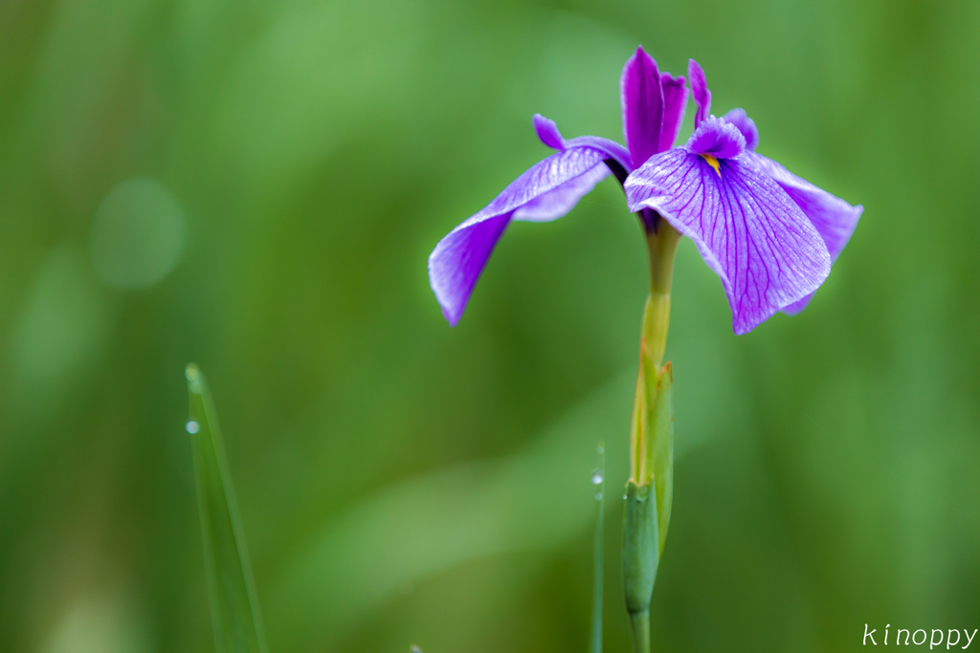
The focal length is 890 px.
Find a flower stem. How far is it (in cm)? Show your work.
Location: (658, 289)
Edges: (655, 367), (664, 220)
Apparent size = √((664 - 655)² + (367 - 220)²) = 147 px
Actual size ≈ 3.7 cm
Distance = focal length · actual size / apparent size = 890 · 3.7 / 147 = 22.4 cm
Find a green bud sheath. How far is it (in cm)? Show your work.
Location: (640, 547)
Edges: (638, 614), (644, 485)
Apparent size = √((644 - 638)² + (614 - 485)²) = 129 px
Actual size ≈ 3.0 cm
Distance = focal length · actual size / apparent size = 890 · 3.0 / 129 = 20.7 cm
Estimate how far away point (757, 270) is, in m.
0.194
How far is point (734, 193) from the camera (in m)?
0.213
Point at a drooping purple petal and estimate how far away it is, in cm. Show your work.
Location: (735, 230)
Edges: (653, 158), (810, 293)
Apparent size = √((810 - 653)² + (293 - 158)²) = 207 px
Actual size ≈ 4.6 cm
Distance = focal length · actual size / apparent size = 890 · 4.6 / 207 = 19.8 cm
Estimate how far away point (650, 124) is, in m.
0.230
